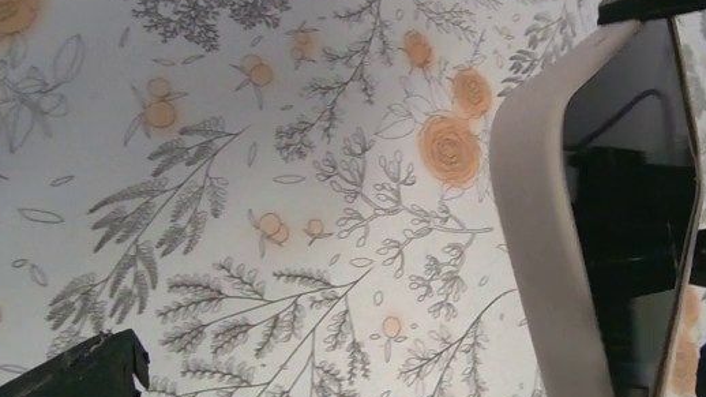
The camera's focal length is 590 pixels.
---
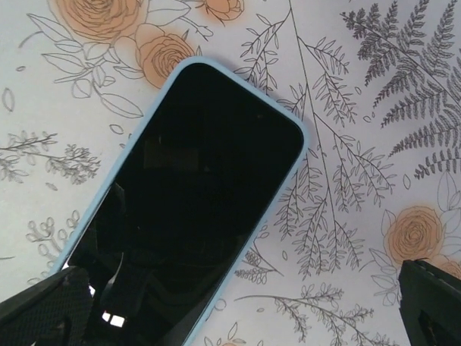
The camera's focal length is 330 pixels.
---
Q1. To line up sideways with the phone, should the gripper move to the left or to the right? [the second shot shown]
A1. left

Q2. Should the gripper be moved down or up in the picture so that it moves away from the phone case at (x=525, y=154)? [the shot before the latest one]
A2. down

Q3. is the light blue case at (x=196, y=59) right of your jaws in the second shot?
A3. no

